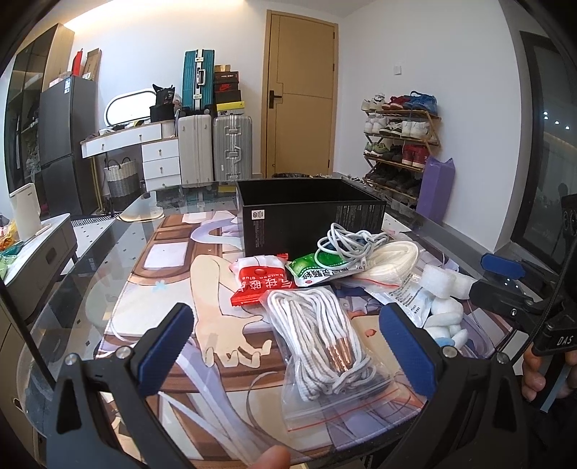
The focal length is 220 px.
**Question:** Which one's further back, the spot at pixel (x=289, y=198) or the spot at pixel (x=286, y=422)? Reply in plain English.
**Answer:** It would be the spot at pixel (x=289, y=198).

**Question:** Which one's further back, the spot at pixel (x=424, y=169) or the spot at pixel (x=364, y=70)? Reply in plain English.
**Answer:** It would be the spot at pixel (x=364, y=70).

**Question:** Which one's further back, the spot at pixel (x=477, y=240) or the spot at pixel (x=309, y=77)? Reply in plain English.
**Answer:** It would be the spot at pixel (x=309, y=77).

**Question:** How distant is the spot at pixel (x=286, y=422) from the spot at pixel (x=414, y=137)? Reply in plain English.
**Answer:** The distance is about 163.3 cm.

